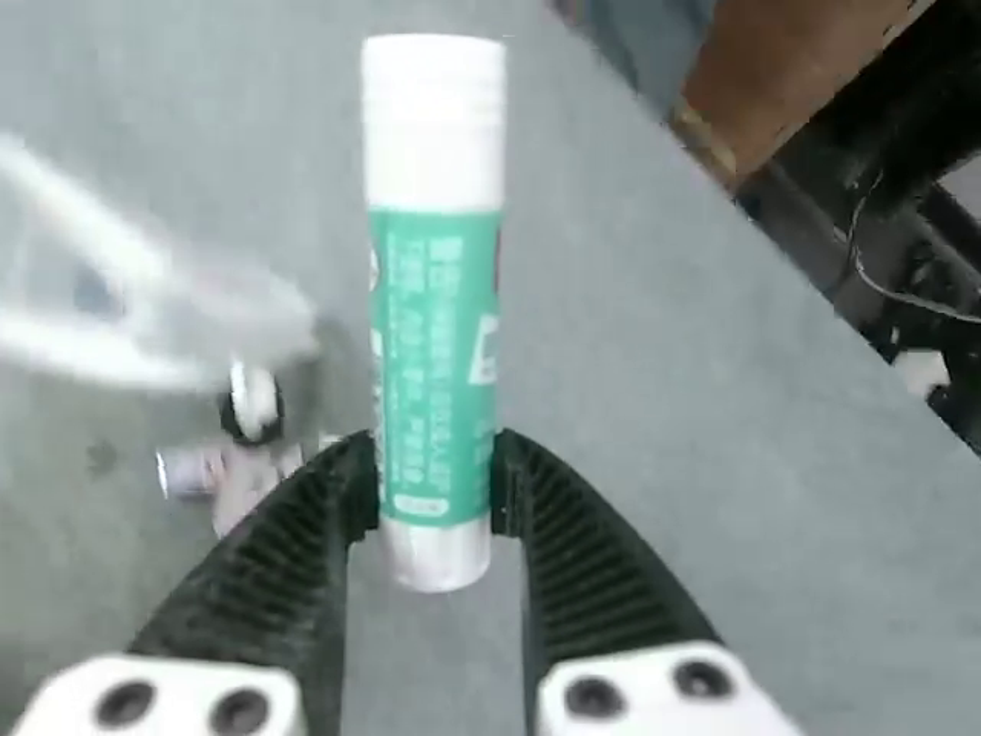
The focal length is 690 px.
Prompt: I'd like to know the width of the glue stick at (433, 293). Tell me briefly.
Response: The true width of the glue stick at (433, 293) is 2.1 cm.

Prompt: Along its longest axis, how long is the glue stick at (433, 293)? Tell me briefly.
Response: From one end to the other, the glue stick at (433, 293) is roughly 9.4 cm.

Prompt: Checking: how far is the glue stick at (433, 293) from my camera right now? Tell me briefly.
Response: From the viewpoint of this photo, the glue stick at (433, 293) is 11.3 cm away.

